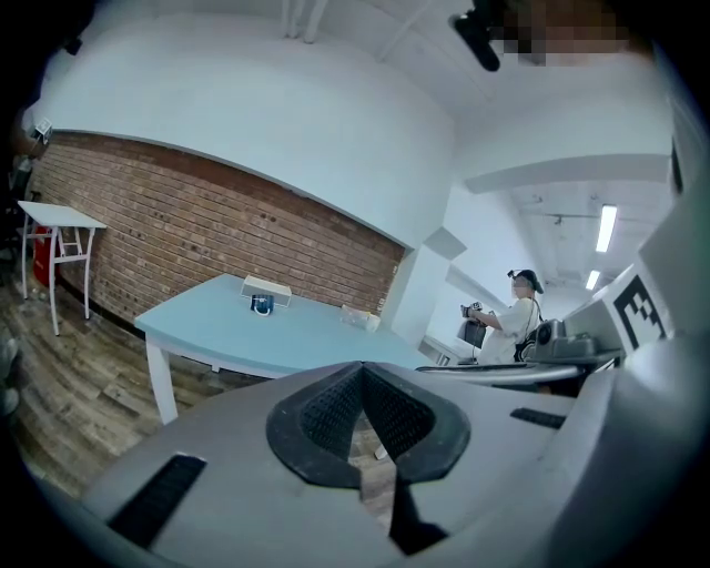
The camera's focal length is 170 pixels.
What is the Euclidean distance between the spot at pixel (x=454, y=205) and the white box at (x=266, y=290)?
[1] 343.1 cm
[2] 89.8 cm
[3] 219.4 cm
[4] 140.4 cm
4

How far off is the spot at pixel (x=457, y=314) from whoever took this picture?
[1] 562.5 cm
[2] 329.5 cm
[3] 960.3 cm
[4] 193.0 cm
4

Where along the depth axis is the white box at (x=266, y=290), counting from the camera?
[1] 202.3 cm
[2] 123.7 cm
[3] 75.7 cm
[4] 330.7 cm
3

